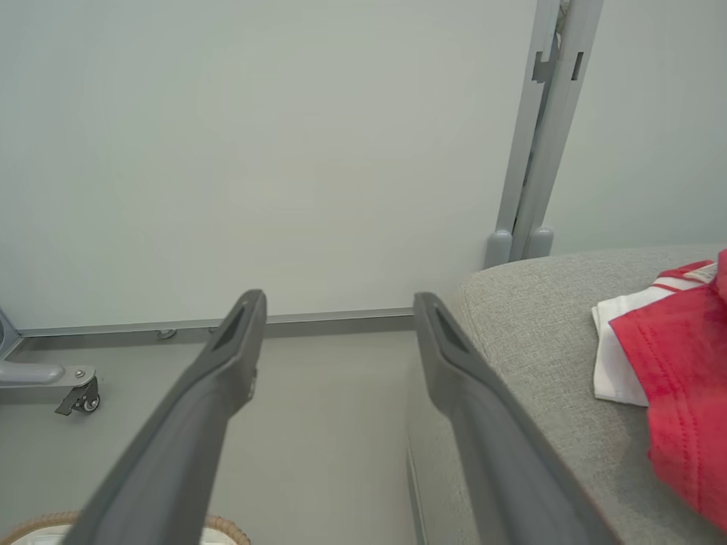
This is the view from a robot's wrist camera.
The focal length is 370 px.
**Compute the norm of the vector from the clothing at (720,386) to the seat at (538,326). I need it in centimeters.**
12.8

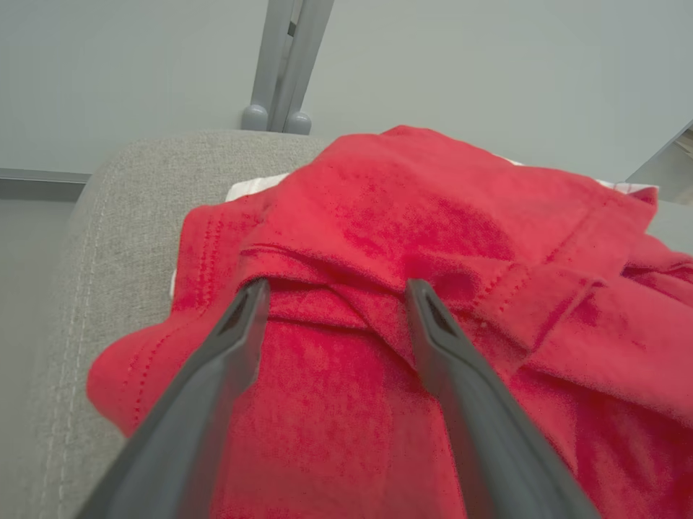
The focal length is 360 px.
**Compute the norm of the vector from the clothing at (439,237) to the point at (401,57). I need it in centimeters.**
51.2

